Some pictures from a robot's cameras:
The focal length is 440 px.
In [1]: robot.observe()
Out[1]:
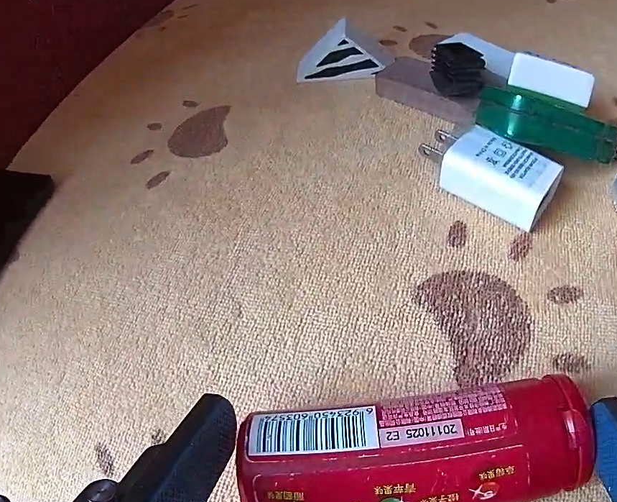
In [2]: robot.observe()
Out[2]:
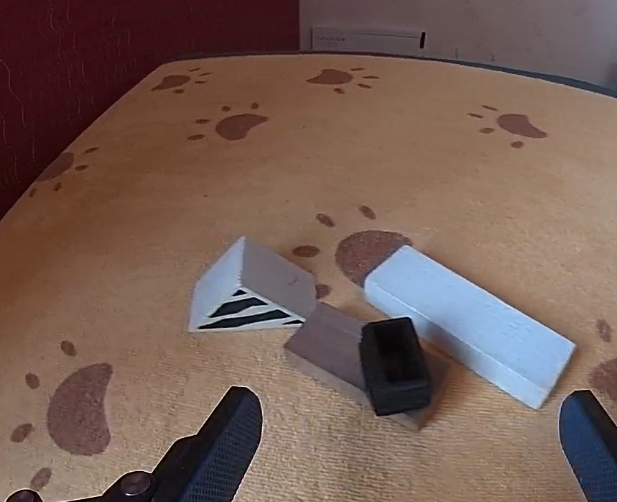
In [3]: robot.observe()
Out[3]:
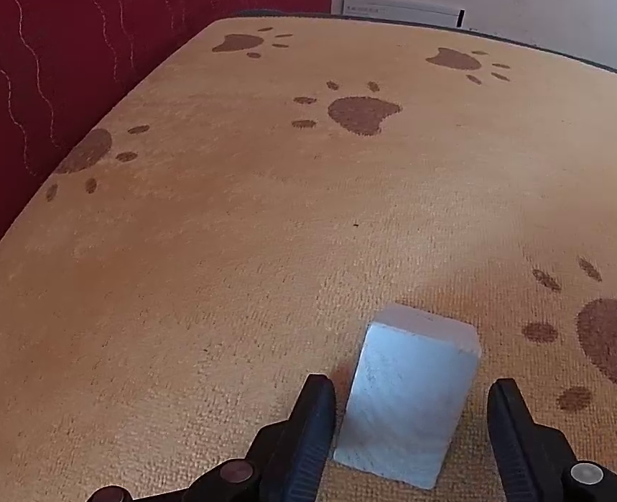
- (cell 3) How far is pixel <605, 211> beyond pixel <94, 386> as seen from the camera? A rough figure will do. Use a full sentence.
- Pixel <605, 211> sits deeper in the scene than pixel <94, 386>, by 5 centimeters.
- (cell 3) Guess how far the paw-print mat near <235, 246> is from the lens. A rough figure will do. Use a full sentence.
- Looking through the camera, the paw-print mat near <235, 246> is about 17 centimeters away.
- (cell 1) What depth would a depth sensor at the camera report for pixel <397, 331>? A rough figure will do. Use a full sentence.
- Measured from the camera, pixel <397, 331> is 14 centimeters away.
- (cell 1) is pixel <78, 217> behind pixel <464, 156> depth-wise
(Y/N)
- Y
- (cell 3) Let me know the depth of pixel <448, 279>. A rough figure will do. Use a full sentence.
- The distance from the camera to pixel <448, 279> is 15 centimeters.
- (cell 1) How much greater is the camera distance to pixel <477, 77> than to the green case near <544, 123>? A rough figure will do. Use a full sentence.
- Pixel <477, 77> is farther from the camera than the green case near <544, 123> by 3 centimeters.
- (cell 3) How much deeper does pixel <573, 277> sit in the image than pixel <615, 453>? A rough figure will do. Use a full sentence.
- Pixel <573, 277> is farther from the camera than pixel <615, 453> by 5 centimeters.
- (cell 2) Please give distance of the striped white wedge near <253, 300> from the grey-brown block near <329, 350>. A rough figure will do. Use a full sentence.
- The straight-line distance between the striped white wedge near <253, 300> and the grey-brown block near <329, 350> is 4 centimeters.
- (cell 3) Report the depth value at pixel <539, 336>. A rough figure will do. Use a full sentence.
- The z-distance from the camera to pixel <539, 336> is 14 centimeters.
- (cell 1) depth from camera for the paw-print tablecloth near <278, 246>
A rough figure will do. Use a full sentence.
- The camera sees the paw-print tablecloth near <278, 246> at a depth of 17 centimeters.
